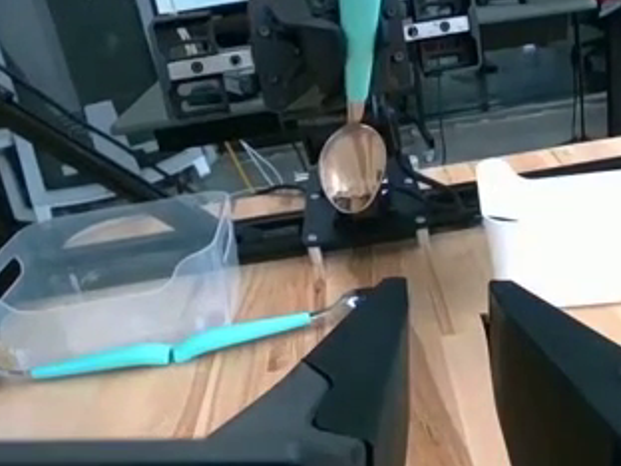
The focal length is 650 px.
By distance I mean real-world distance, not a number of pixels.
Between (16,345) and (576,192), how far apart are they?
48.2cm

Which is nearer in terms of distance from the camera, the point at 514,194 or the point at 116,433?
the point at 116,433

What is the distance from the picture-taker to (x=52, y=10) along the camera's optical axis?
6.248ft

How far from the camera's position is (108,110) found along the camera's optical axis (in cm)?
205.3

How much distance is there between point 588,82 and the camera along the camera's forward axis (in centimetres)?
333.7

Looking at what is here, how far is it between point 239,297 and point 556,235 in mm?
291

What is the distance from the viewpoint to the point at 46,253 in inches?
25.48

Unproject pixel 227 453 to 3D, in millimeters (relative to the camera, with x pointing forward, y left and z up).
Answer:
(37, 4, -12)

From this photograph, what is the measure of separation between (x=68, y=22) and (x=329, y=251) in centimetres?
159.1

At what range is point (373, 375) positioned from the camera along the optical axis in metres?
0.07

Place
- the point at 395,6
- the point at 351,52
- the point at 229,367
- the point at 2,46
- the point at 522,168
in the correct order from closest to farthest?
the point at 351,52 → the point at 395,6 → the point at 229,367 → the point at 522,168 → the point at 2,46

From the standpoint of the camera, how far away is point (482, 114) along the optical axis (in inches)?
137.78

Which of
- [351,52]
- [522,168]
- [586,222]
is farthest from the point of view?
[522,168]

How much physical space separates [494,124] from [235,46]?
323.3 cm

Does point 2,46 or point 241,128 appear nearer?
point 241,128

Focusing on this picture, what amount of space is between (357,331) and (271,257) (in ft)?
1.90

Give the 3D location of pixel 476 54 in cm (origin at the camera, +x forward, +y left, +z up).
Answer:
(38.0, -10.2, 10.9)

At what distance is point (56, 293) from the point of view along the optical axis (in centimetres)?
63.4

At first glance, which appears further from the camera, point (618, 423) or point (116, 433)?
point (116, 433)

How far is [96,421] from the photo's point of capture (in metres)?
0.48

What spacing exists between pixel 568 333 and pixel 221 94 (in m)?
0.33

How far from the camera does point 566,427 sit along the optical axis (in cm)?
6.8

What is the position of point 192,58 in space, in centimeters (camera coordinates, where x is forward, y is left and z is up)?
(37.6, 6.7, 10.1)
